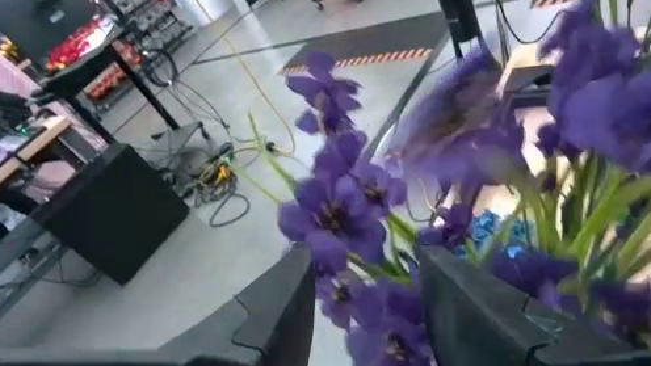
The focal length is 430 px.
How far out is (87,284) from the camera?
8.685 feet

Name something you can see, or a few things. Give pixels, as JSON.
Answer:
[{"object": "blossoms", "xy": [357, 301]}, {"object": "purple flower", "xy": [339, 215]}]

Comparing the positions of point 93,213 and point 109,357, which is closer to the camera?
point 109,357

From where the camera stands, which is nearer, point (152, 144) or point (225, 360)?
point (225, 360)

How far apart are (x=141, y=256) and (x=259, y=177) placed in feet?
2.712

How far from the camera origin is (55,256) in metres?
2.563

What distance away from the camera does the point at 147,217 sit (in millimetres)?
2477

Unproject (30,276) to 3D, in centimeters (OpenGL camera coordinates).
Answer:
(-172.5, -54.5, -247.2)

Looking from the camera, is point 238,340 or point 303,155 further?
point 303,155

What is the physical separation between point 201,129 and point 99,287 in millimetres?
1419

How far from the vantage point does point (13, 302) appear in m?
2.408

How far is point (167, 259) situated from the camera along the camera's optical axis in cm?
242.1

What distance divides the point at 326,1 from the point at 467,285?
4.694 meters

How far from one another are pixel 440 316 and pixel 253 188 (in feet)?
8.160

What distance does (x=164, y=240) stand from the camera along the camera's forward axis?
256.9cm

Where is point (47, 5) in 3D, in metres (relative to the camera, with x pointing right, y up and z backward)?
(-1.680, 1.072, -2.570)

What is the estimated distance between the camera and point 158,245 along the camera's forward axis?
2.545m

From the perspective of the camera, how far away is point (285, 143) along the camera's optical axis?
107.66 inches
